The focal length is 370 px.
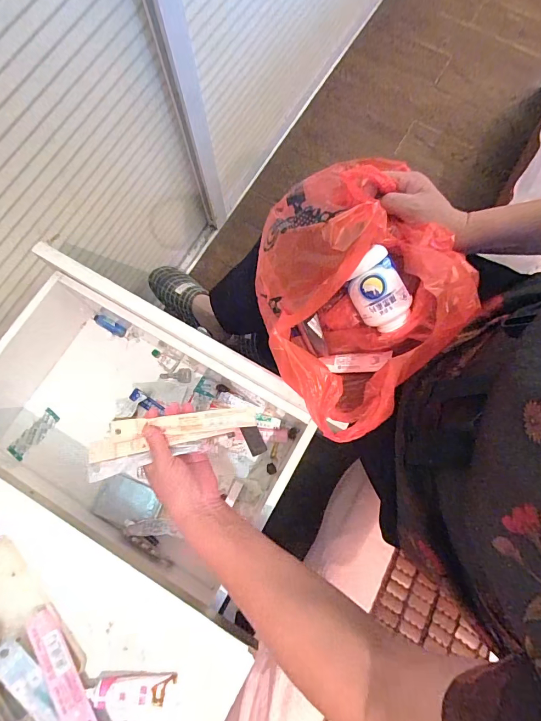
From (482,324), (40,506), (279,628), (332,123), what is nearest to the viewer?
(279,628)

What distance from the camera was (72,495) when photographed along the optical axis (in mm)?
588

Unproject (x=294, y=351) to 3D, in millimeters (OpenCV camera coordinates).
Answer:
(24, -9, 366)

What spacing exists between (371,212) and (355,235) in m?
0.028

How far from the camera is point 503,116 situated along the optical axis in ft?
4.235

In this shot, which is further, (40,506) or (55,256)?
(55,256)

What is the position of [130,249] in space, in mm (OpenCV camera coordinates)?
(-331, -262, 879)

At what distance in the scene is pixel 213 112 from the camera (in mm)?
841

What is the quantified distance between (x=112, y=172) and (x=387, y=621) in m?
0.859

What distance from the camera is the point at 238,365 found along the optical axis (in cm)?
51.6

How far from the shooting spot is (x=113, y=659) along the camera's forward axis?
39.3cm

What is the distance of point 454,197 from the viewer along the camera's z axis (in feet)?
4.043

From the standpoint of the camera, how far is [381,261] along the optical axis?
1.251 feet

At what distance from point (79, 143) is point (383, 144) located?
3.320 ft

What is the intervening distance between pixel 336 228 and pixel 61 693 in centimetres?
53.3

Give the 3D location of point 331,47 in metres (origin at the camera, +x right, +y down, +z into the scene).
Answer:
(0.213, -1.100, 1.306)

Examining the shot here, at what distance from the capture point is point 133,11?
1.837 feet

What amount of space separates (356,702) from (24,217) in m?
0.736

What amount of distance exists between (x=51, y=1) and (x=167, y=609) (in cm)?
73.4

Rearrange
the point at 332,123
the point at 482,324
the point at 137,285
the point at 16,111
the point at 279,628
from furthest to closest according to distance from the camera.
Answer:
the point at 332,123, the point at 137,285, the point at 16,111, the point at 482,324, the point at 279,628

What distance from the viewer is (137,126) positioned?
0.694 metres

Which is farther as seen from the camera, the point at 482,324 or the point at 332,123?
the point at 332,123
